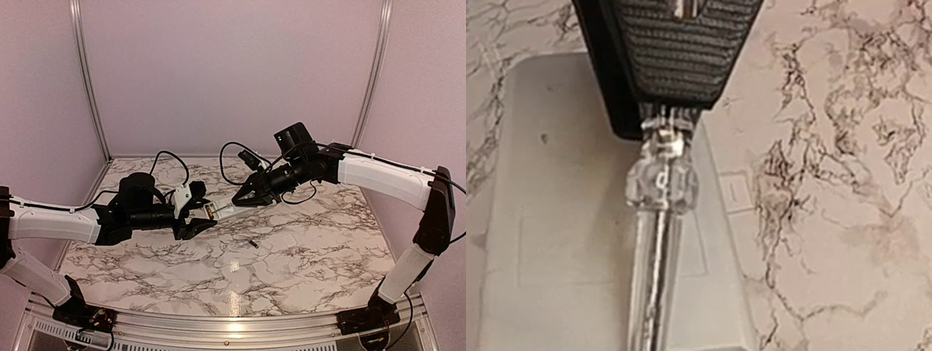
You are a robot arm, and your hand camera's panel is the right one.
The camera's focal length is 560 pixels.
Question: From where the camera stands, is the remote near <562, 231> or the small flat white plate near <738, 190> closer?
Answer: It's the remote.

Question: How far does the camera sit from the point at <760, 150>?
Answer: Estimated at 428 millimetres.

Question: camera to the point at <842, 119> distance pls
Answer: The depth is 441 millimetres.

